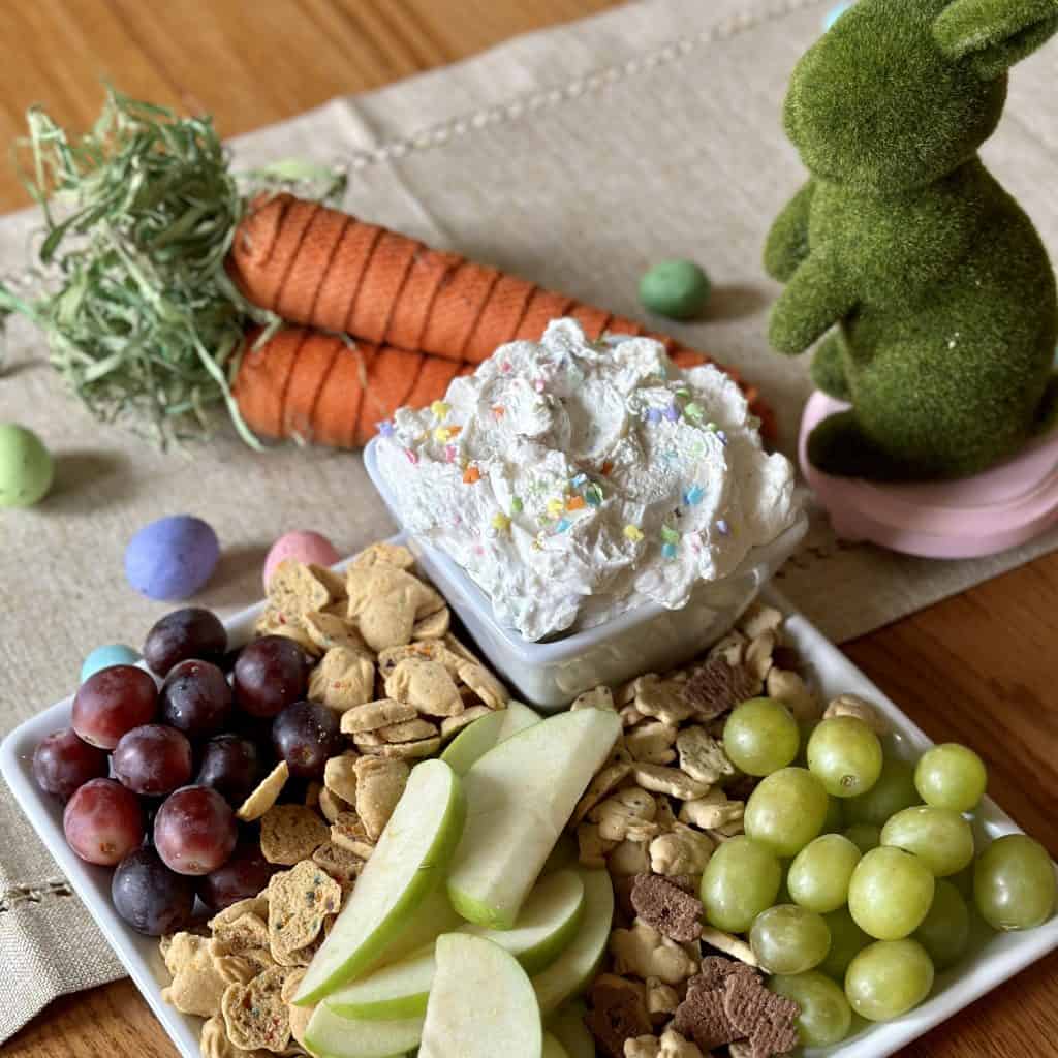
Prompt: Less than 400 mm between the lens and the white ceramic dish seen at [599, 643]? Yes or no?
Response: no

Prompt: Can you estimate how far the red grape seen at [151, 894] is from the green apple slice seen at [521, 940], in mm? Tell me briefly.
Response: roughly 95 mm

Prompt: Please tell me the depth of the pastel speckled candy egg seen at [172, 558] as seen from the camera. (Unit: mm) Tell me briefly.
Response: 659 mm, roughly.

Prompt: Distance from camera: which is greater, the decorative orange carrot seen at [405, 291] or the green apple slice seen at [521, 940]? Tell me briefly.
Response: The decorative orange carrot.

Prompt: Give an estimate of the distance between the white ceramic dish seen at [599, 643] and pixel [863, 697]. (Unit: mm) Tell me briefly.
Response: Roughly 76 mm.

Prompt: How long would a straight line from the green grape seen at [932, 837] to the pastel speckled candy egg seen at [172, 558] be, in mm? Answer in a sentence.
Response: The distance is about 250 mm.

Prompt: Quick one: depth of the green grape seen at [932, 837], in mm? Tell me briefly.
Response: Approximately 541 mm.

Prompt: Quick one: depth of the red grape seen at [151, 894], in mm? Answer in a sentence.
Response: I'd say 545 mm.

